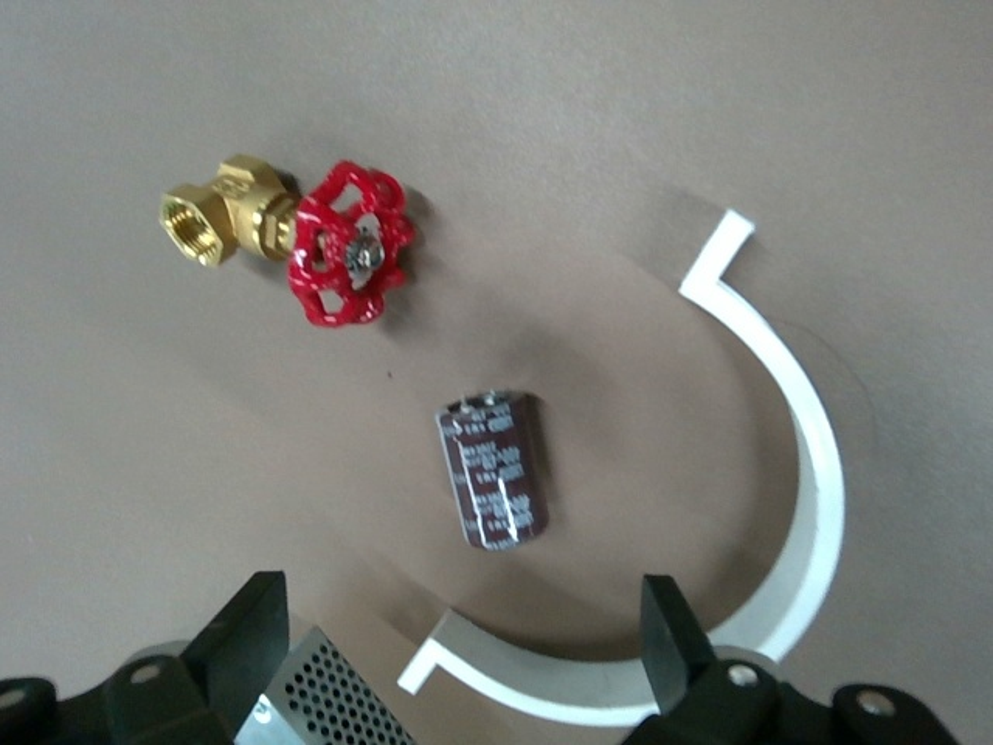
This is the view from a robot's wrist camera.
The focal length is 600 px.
In the image, the sideways direction toward the white curved strip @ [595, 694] for the gripper is right.
Along the image's vertical axis, the white curved strip is displaced from the dark brown cylindrical electrolytic capacitor in this direction: down.
